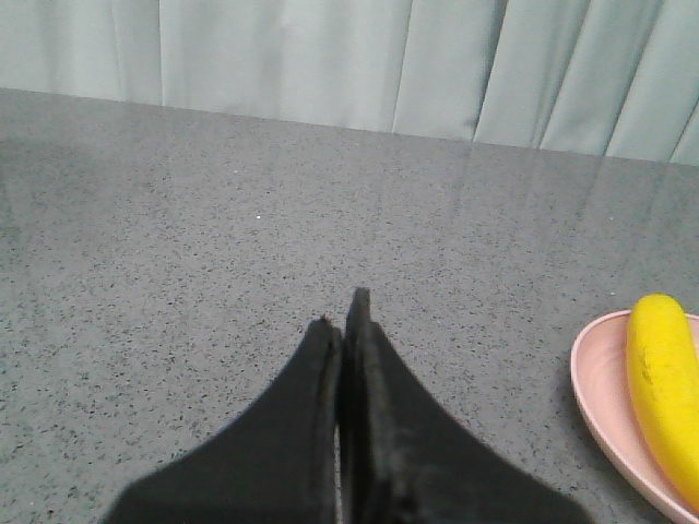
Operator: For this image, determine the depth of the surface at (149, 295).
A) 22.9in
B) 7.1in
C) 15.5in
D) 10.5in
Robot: C)
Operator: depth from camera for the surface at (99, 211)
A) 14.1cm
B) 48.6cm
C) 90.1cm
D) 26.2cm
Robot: B)
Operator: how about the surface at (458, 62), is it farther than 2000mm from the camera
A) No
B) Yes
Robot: A)
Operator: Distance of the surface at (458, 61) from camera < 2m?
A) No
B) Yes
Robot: B)
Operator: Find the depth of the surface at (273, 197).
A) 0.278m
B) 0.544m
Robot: B)
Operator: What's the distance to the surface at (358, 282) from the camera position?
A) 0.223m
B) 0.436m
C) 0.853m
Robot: B)
